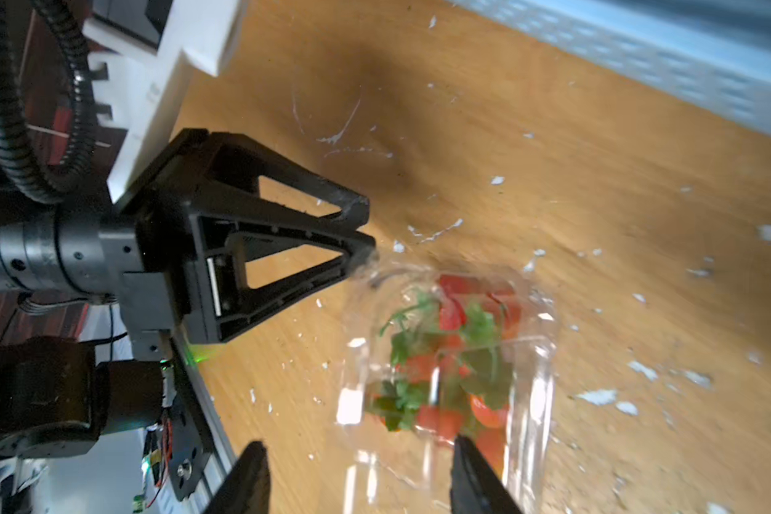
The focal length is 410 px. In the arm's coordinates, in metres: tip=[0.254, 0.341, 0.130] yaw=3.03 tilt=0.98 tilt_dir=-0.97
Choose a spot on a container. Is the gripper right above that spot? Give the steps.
Container: pixel (449, 350)
Going straight down, the gripper lands at: (542, 401)
Gap right in the picture ~ -0.031 m
Gap up in the picture ~ 0.020 m
Picture right, in the arm's axes = (cos(yaw), sin(yaw)) = (cos(3.03), sin(3.03)) = (-0.994, 0.111)
Picture up, in the arm's axes = (-sin(yaw), cos(yaw)) = (-0.111, -0.994)
Move = gap right * picture right + gap up * picture up = -0.031 * (-0.994, 0.111) + 0.020 * (-0.111, -0.994) = (0.029, -0.023) m
Target = tip + move = (0.254, 0.341) + (0.029, -0.023) = (0.283, 0.318) m
Length of the move = sqrt(0.029**2 + (-0.023)**2) = 0.037 m
Lined up (within 0.02 m)? 0.037 >= 0.02, so no
